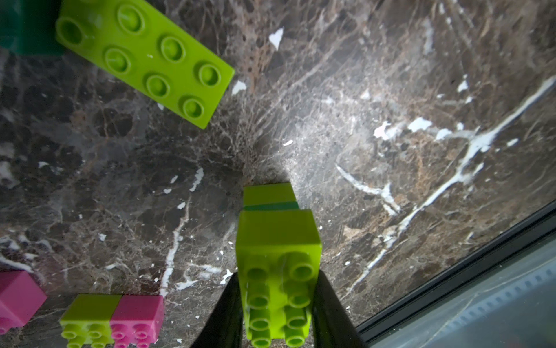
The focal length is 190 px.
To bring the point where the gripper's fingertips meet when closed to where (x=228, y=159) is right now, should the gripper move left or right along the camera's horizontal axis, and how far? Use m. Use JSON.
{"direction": "left", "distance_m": 0.027}

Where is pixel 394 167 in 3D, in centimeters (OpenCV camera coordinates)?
(8.4, -0.1, 13.5)

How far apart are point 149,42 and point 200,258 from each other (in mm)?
137

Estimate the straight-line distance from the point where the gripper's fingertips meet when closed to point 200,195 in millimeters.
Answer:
67

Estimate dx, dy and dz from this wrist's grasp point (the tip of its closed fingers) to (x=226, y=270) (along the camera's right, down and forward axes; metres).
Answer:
(-0.039, 0.029, 0.068)

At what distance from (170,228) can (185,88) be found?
0.093m

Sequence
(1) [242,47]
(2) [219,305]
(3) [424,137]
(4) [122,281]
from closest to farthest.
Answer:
(2) [219,305] < (1) [242,47] < (3) [424,137] < (4) [122,281]

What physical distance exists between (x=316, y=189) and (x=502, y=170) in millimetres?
145

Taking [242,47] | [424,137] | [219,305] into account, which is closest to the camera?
[219,305]

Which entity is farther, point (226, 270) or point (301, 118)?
point (226, 270)

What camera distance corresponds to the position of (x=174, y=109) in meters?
0.092

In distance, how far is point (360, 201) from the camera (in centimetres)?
14.6

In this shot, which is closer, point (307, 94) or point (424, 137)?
point (307, 94)

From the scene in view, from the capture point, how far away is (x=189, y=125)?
0.351 feet

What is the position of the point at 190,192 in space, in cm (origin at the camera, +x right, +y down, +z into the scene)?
(-5.3, 1.4, 12.6)

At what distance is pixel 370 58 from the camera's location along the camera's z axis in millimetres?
102

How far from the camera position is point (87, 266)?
0.144 meters

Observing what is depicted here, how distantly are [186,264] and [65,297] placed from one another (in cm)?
10.2

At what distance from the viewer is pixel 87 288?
0.155m

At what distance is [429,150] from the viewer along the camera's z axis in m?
0.132

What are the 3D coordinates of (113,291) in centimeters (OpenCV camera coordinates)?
(-13.0, 9.3, 15.9)

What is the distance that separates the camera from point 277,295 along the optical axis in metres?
0.080

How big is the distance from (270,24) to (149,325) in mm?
212

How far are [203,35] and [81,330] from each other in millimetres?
210

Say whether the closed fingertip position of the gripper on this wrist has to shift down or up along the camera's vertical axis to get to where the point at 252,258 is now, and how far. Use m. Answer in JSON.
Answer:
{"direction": "up", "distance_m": 0.020}

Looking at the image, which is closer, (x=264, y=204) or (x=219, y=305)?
(x=219, y=305)

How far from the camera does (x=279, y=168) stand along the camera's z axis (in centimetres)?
12.5
